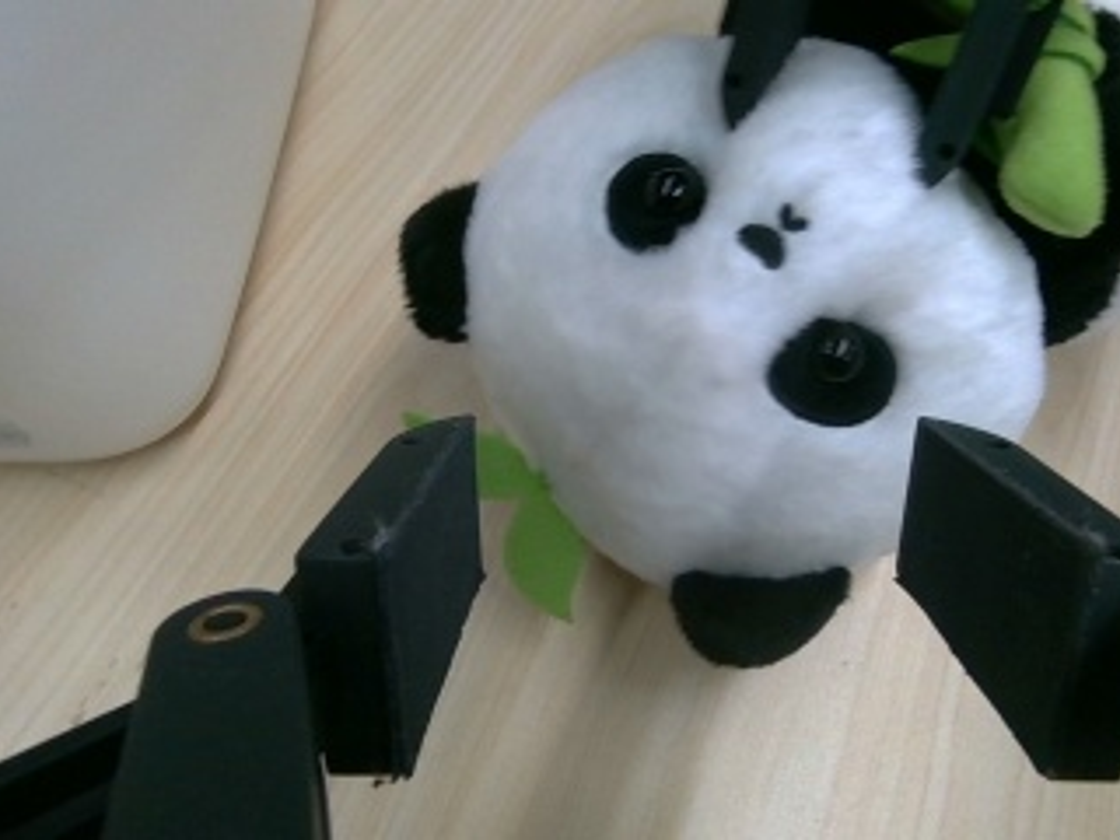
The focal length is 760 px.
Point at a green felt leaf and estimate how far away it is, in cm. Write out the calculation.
Position in the image: (547, 544)
Opposite edges: (504, 543), (582, 565)
Apparent span = √((582 − 504)² + (565 − 543)²) = 81 px
Actual span ≈ 2.2 cm
Depth = focal length × actual span / apparent span = 760 × 2.2 / 81 = 20.6 cm
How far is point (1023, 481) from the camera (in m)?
0.08
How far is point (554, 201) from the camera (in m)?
0.15
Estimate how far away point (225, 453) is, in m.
0.22
